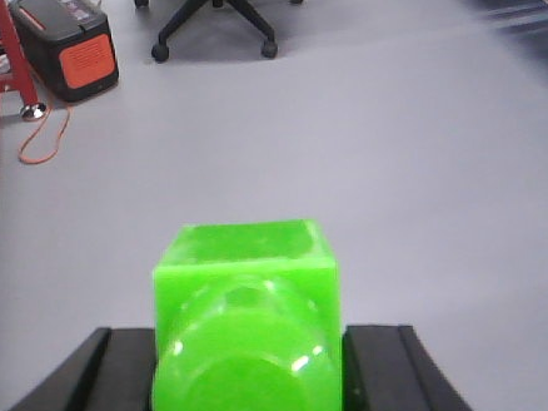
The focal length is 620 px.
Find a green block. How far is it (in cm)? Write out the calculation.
Position in the image: (248, 326)
Opposite edges: (157, 370), (340, 370)
Size in pixels = 340 - 157 = 183 px
True size ~ 2.8 cm
Distance from the camera = focal length * true size / size in pixels = 620 * 2.8 / 183 = 9.5 cm
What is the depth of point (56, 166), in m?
1.770
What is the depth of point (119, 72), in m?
2.088
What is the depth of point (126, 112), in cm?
193.5
